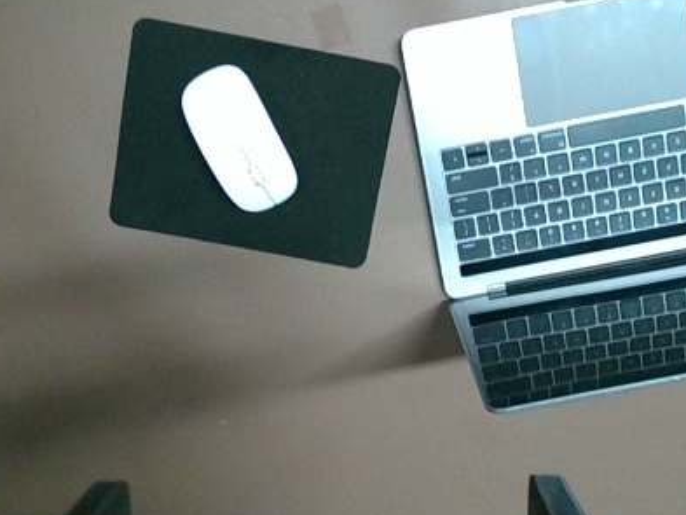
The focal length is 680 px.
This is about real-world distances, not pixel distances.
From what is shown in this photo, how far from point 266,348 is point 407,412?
0.426ft

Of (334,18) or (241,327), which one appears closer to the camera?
(334,18)

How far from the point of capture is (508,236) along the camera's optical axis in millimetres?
528

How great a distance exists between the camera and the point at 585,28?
0.492 metres

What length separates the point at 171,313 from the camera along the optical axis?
55.7 cm

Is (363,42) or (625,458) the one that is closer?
(363,42)

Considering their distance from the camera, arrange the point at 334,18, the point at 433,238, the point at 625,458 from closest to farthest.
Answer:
the point at 334,18
the point at 433,238
the point at 625,458

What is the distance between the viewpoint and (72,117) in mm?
526

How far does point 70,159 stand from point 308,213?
0.189 m

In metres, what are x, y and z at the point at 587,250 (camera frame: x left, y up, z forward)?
(-0.194, 0.006, 0.528)

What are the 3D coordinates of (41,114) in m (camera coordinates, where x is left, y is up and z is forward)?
(0.232, 0.110, 0.527)

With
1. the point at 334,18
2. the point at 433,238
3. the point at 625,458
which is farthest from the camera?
the point at 625,458

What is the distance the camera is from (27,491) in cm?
59.7

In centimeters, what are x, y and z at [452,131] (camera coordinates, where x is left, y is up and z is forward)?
(-8.4, 9.6, 51.2)

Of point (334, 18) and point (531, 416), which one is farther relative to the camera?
point (531, 416)

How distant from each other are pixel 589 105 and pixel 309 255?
245 mm

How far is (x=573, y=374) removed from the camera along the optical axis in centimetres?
37.3

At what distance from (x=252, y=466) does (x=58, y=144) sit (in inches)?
12.09

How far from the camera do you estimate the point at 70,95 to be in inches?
20.57

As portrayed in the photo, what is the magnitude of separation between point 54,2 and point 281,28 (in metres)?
0.171

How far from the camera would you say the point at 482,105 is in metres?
0.506

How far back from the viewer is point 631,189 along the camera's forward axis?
0.516m

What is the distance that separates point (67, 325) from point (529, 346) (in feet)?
1.214
